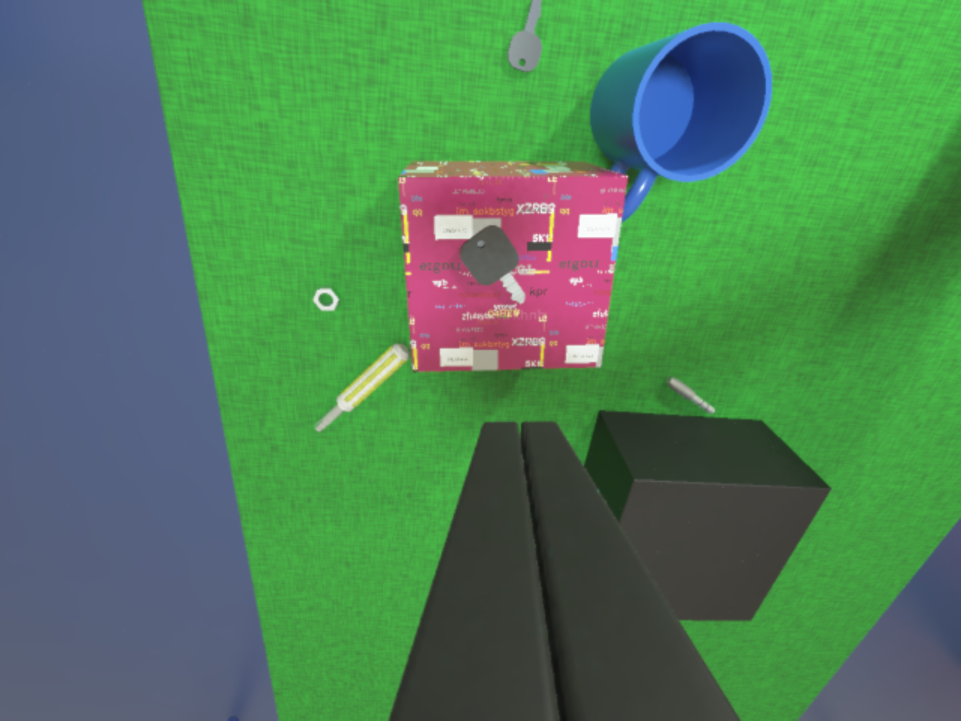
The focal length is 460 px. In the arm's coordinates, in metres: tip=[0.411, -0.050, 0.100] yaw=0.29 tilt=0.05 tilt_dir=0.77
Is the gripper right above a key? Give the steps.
Key: pixel (493, 260)
Spot straight below the gripper: (480, 256)
Gap right in the image ~ 0.007 m
Gap up in the image ~ -0.002 m
Image right, in the arm's axes = (cos(yaw), sin(yaw)) = (cos(0.29), sin(0.29)) = (0.958, 0.286)
Image up, in the arm's axes = (-sin(yaw), cos(yaw)) = (-0.286, 0.958)
Move = gap right * image right + gap up * image up = 0.007 * (0.958, 0.286) + (-0.002) * (-0.286, 0.958) = (0.007, 0.000) m
New position = tip + move = (0.411, -0.050) + (0.007, 0.000) = (0.418, -0.050) m
Distance to move = sqrt(0.007**2 + 0.000**2) = 0.007 m
Lined up (within 0.02 m)? 0.007 < 0.02, so yes
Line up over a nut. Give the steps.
Nut: pixel (332, 293)
Spot straight below the gripper: (480, 256)
Gap right in the image ~ -0.102 m
Gap up in the image ~ -0.049 m
Image right, in the arm's axes = (cos(yaw), sin(yaw)) = (cos(0.29), sin(0.29)) = (0.958, 0.286)
Image up, in the arm's axes = (-sin(yaw), cos(yaw)) = (-0.286, 0.958)
Move = gap right * image right + gap up * image up = -0.102 * (0.958, 0.286) + (-0.049) * (-0.286, 0.958) = (-0.084, -0.076) m
New position = tip + move = (0.411, -0.050) + (-0.084, -0.076) = (0.327, -0.126) m
Distance to move = sqrt((-0.084)**2 + (-0.076)**2) = 0.113 m
Lined up before the move (within 0.02 m)? 0.113 >= 0.02, so no
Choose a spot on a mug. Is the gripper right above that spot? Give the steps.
Mug: pixel (682, 105)
Spot straight below the gripper: (480, 256)
Gap right in the image ~ 0.135 m
Gap up in the image ~ 0.072 m
Image right, in the arm's axes = (cos(yaw), sin(yaw)) = (cos(0.29), sin(0.29)) = (0.958, 0.286)
Image up, in the arm's axes = (-sin(yaw), cos(yaw)) = (-0.286, 0.958)
Move = gap right * image right + gap up * image up = 0.135 * (0.958, 0.286) + 0.072 * (-0.286, 0.958) = (0.109, 0.108) m
New position = tip + move = (0.411, -0.050) + (0.109, 0.108) = (0.520, 0.058) m
Distance to move = sqrt(0.109**2 + 0.108**2) = 0.153 m
Lined up (within 0.02 m)? 0.153 >= 0.02, so no
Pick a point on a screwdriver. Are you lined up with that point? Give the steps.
Screwdriver: pixel (367, 383)
Spot straight below the gripper: (480, 256)
Gap right in the image ~ -0.085 m
Gap up in the image ~ -0.121 m
Image right, in the arm's axes = (cos(yaw), sin(yaw)) = (cos(0.29), sin(0.29)) = (0.958, 0.286)
Image up, in the arm's axes = (-sin(yaw), cos(yaw)) = (-0.286, 0.958)
Move = gap right * image right + gap up * image up = -0.085 * (0.958, 0.286) + (-0.121) * (-0.286, 0.958) = (-0.047, -0.140) m
New position = tip + move = (0.411, -0.050) + (-0.047, -0.140) = (0.364, -0.190) m
Distance to move = sqrt((-0.047)**2 + (-0.140)**2) = 0.148 m
Lined up (within 0.02 m)? 0.148 >= 0.02, so no
